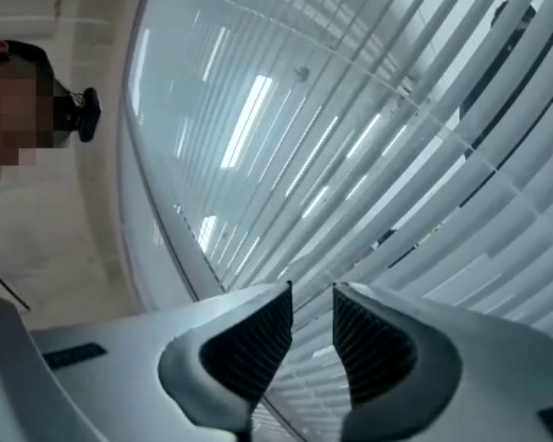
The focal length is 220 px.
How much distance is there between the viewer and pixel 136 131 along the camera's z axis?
71.1cm

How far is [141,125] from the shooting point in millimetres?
658

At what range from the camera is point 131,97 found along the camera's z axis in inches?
28.11

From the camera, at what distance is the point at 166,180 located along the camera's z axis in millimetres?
564

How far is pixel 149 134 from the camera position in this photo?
0.612 m

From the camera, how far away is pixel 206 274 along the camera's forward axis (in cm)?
52.4

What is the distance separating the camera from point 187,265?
0.539m

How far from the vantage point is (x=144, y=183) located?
24.84 inches
